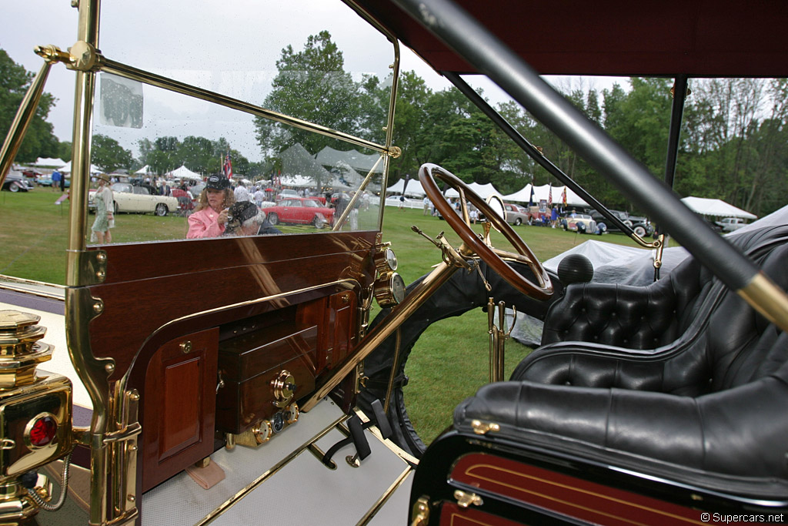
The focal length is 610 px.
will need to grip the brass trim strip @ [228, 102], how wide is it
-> 2 cm
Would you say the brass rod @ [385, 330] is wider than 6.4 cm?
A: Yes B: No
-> B
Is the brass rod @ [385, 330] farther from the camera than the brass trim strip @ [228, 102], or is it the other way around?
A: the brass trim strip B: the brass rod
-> B
